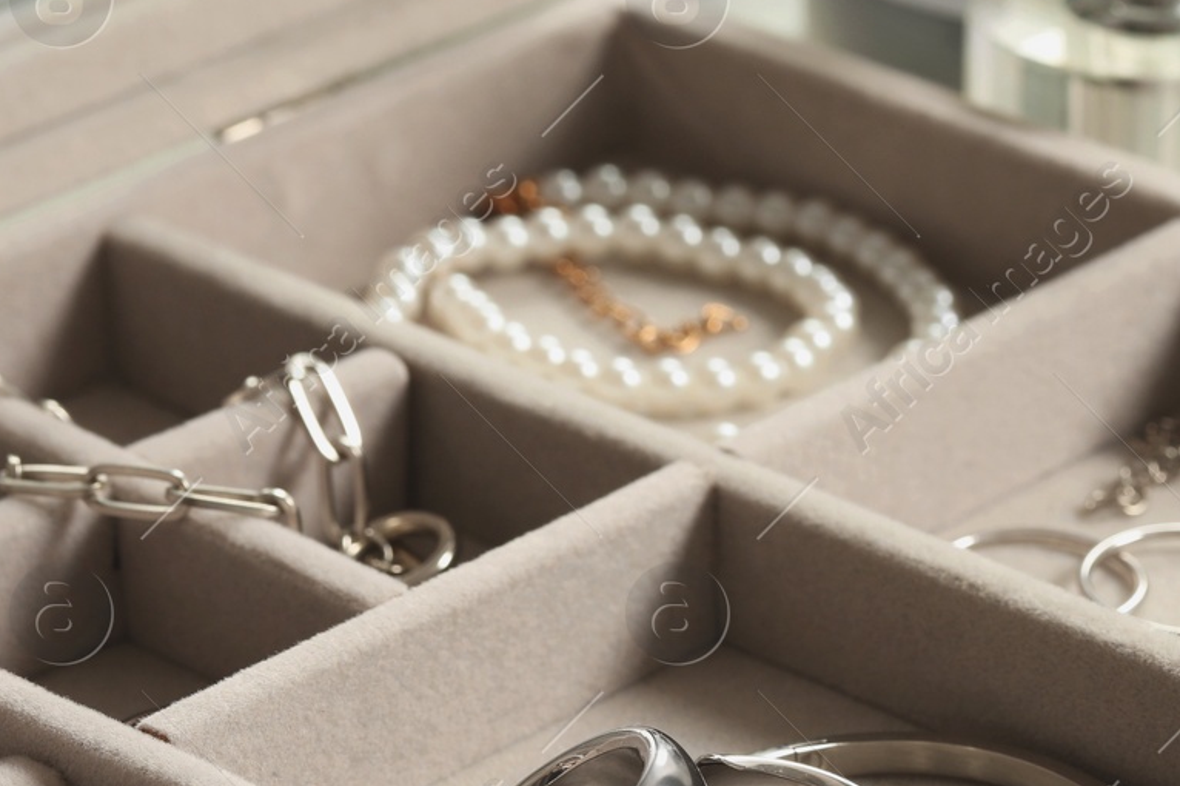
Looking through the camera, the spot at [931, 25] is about 65.8 cm away.
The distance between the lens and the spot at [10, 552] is 52.7 cm.
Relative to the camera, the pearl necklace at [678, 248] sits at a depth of 61.6 cm.
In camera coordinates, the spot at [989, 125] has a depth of 60.3 cm.
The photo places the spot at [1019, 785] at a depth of 51.1 cm.
